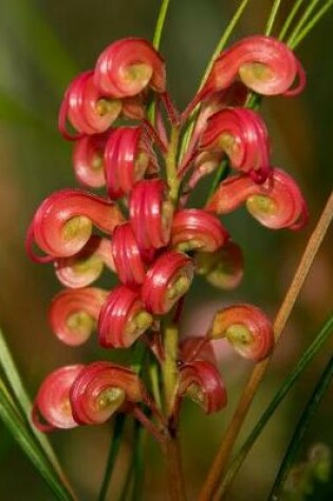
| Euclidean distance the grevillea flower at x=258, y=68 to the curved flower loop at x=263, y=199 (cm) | 1.6 |
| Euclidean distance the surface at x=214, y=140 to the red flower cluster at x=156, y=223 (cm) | 1.4 |
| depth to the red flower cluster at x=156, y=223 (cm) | 18.4 |
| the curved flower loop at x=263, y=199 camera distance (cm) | 19.7 |
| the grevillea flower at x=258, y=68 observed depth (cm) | 19.3 |
